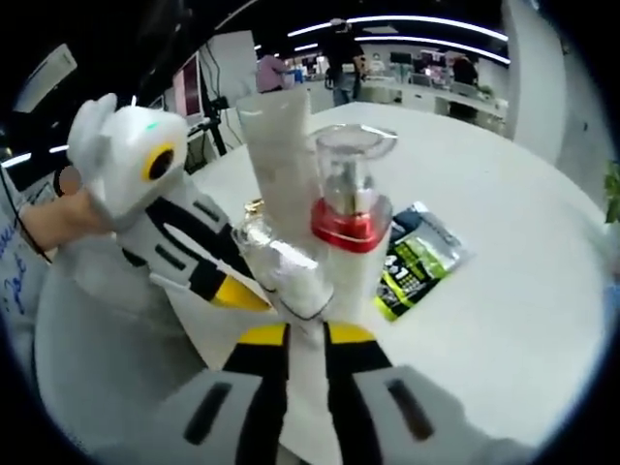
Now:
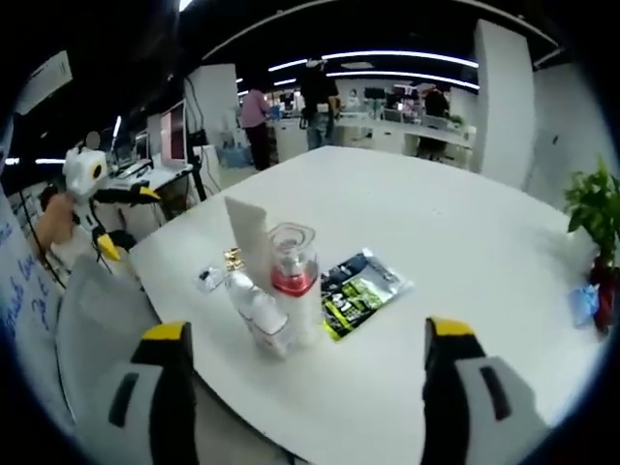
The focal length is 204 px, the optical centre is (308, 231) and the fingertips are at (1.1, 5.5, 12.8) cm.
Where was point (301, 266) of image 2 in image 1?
[368, 197]
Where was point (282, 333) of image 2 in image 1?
[323, 314]
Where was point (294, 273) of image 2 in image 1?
[357, 209]
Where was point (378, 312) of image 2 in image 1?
[440, 283]
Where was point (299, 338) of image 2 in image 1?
[348, 317]
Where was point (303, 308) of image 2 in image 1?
[364, 271]
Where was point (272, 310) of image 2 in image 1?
[311, 280]
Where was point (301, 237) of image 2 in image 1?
[374, 140]
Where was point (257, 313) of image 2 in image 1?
[285, 284]
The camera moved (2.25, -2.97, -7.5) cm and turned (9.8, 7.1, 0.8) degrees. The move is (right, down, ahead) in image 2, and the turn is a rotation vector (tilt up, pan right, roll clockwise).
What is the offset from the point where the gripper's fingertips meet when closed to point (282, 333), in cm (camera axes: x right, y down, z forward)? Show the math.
Same point in image 1: (323, 314)
Lens distortion: too large to triangulate
Depth by eye: about 19.2 cm
Right of the camera: about -2.7 cm
Down from the camera: about 10.7 cm
Offset = (right, down, depth) - fingertips = (-2.7, 10.7, 19.2) - (1.1, 5.5, 12.8) = (-3.8, 5.2, 6.4) cm
If I closed now, would that point be between the fingertips? no
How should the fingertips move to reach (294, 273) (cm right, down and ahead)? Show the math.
Same point in image 1: (357, 209)
Lens distortion: small
With the camera's turn undone = (357, 209) rotated by (-9.8, -7.1, -0.8) degrees = (331, 244)
Disparity in x = 331 - 294 = 37 px
Pixels from centre = 331 - 308 = 23 px
Depth = (focal length * move right - pixels from centre * move ahead) / disparity = (204 * 2.25 - 23 * (-7.5)) / 37 = (459 - (-172.5)) / 37 = 631.5 / 37 = 17.1 cm
Right of the camera = (x - centre x) * depth / focal length = (294 - 308) * 17.1 / 204 = -1.2 cm
Down from the camera = (y - centre y) * depth / focal length = (273 - 231) * 17.1 / 204 = 3.5 cm
Offset = (right, down, depth) - fingertips = (-1.2, 3.5, 17.1) - (1.1, 5.5, 12.8) = (-2.3, -2.0, 4.3) cm
If I closed now, would that point be between the fingertips? no
